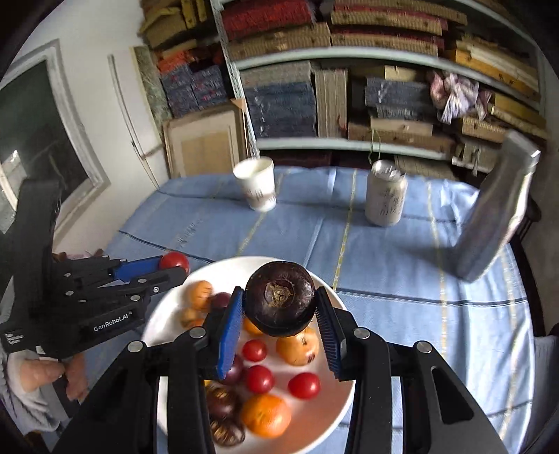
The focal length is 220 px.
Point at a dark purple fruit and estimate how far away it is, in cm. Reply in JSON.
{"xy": [233, 375], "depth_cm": 18.0}
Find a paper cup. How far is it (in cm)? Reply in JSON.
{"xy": [253, 183], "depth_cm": 35.7}
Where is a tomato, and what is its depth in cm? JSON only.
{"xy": [303, 385], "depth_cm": 16.5}
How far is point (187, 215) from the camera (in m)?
0.447
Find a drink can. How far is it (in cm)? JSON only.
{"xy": [387, 183], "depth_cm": 27.4}
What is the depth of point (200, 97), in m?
1.124
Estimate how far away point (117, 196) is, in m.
1.052
